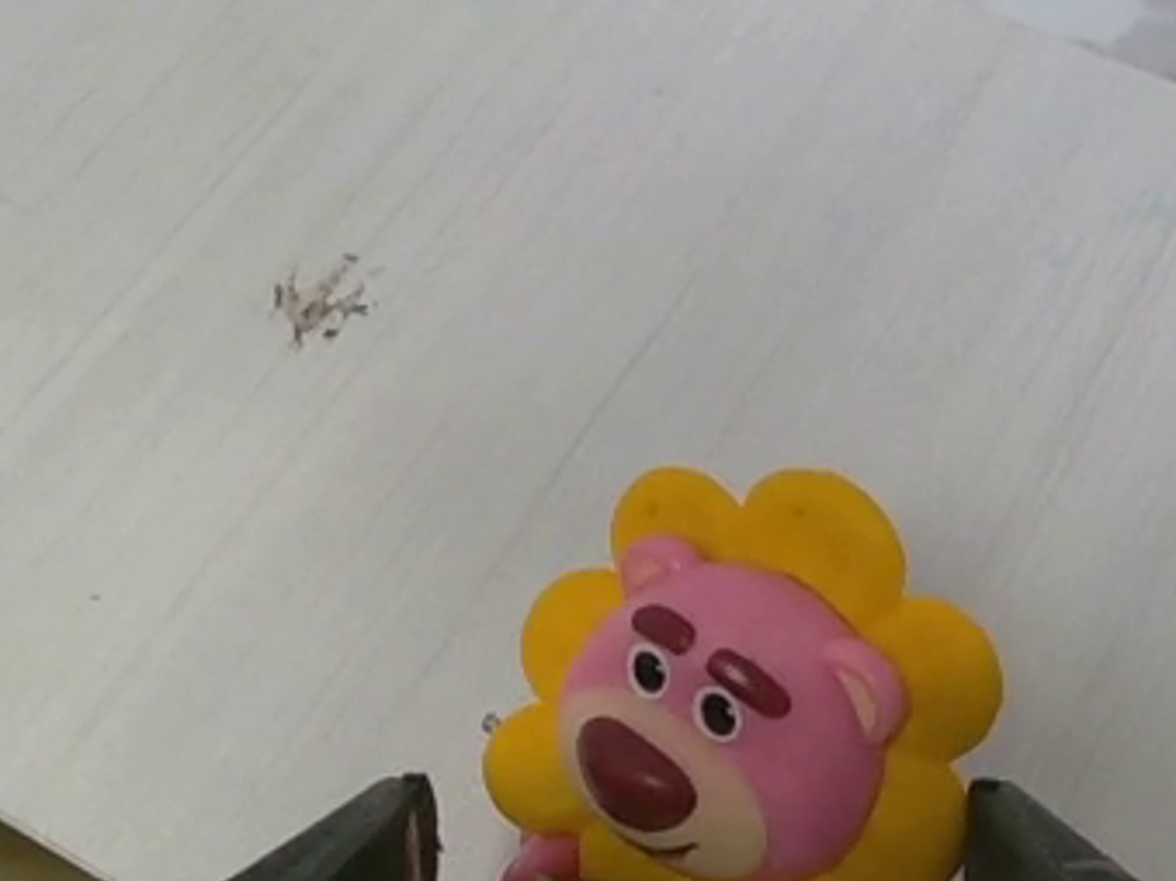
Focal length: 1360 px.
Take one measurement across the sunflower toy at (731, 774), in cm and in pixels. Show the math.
Physical span ~ 5.0 cm
Edges: (486, 763), (961, 785)
Apparent span = sqrt((961 - 486)**2 + (785 - 763)**2) = 476 px
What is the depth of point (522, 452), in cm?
20.6
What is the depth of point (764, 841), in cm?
13.0
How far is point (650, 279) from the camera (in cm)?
21.8
